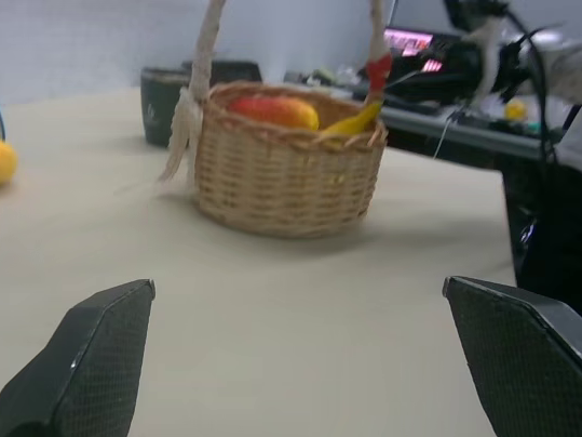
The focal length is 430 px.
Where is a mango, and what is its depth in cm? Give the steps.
Location: (291, 113)
Endpoints: (234, 101), (317, 117)
Size in pixels = √((317 - 234)² + (117 - 101)²) = 85 px
Physical size ≈ 8.9 cm
Distance = focal length · physical size / size in pixels = 430 · 8.9 / 85 = 45.0 cm
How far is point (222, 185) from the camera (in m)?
0.39
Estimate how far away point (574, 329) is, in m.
0.07
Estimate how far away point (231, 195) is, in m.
0.39
